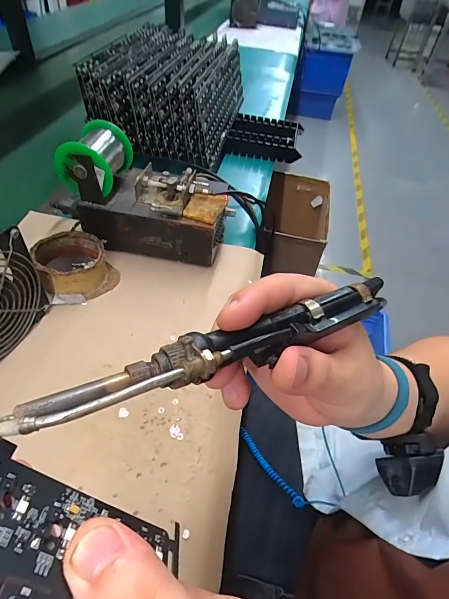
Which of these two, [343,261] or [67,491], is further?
[343,261]

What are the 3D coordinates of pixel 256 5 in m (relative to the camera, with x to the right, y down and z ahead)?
(0.170, -1.559, 1.879)

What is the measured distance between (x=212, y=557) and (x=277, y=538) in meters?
0.183

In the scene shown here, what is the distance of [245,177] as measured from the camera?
0.708m

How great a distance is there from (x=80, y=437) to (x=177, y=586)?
0.773 feet

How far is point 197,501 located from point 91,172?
0.367m

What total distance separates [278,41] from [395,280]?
1.313m

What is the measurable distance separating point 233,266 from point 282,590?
14.86 inches

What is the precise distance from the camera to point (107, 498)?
0.287m

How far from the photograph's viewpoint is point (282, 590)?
374 millimetres

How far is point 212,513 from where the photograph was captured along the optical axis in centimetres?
29.4

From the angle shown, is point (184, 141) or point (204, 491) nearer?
point (204, 491)

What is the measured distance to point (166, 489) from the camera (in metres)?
0.296

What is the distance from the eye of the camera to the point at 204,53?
0.708 metres

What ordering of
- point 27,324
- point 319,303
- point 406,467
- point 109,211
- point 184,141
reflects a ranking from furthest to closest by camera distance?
point 184,141
point 109,211
point 27,324
point 406,467
point 319,303

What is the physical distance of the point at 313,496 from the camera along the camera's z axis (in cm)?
40.6

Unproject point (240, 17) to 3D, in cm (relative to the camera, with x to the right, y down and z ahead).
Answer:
(7.5, -134.8, 169.0)

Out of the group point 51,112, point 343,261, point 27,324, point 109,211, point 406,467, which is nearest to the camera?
point 406,467

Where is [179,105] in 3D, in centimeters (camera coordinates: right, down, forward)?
(-7.5, -32.0, 58.5)

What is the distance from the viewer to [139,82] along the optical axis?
1.880 feet

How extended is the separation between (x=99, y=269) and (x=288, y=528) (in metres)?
0.382

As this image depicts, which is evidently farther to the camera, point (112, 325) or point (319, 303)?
point (112, 325)

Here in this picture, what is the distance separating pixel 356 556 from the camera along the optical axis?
283mm
